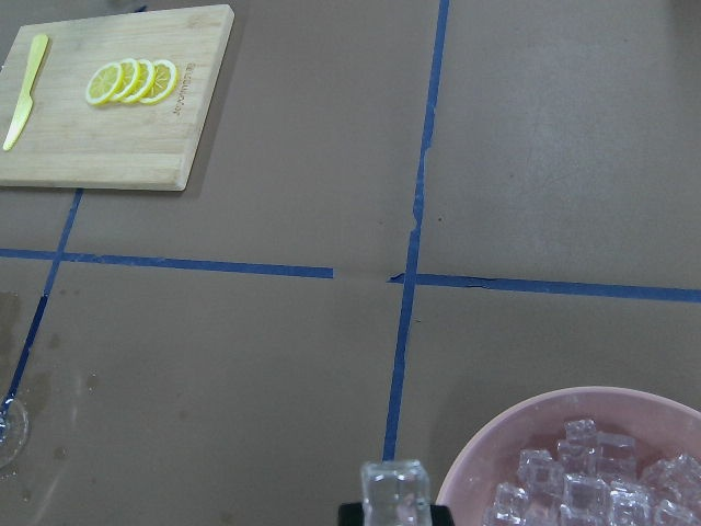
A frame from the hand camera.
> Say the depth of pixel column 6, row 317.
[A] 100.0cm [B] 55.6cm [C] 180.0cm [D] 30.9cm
[B]
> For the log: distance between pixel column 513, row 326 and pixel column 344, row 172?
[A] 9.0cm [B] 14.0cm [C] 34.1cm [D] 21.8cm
[D]
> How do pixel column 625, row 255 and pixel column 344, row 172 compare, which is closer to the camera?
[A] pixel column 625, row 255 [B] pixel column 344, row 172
[A]
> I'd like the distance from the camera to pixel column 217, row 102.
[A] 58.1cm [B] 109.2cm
[A]
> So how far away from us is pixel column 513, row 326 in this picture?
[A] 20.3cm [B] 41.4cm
[B]
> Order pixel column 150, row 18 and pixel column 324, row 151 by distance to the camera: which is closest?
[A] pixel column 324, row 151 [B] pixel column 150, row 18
[A]
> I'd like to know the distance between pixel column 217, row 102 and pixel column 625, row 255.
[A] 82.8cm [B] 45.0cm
[B]
